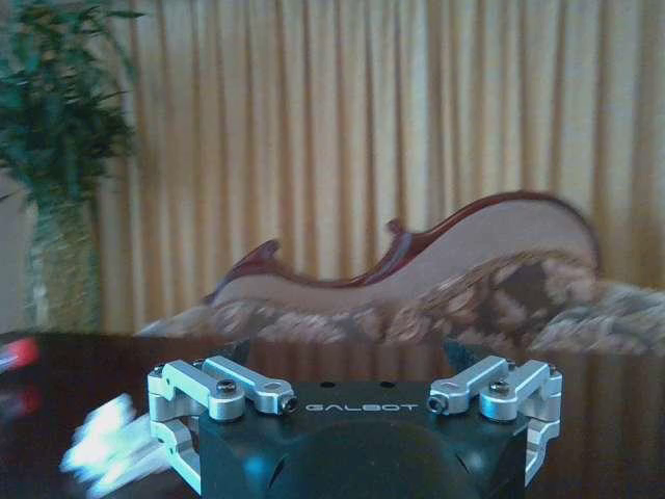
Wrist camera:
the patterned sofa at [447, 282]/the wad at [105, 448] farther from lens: The patterned sofa
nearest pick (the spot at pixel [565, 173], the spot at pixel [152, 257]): The spot at pixel [565, 173]
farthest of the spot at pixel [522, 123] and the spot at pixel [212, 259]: The spot at pixel [212, 259]
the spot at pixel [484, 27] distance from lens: 2.1 m
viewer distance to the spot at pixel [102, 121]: 1.8 m
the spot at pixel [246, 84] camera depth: 2.3 m
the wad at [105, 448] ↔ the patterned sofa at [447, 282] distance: 1.4 m
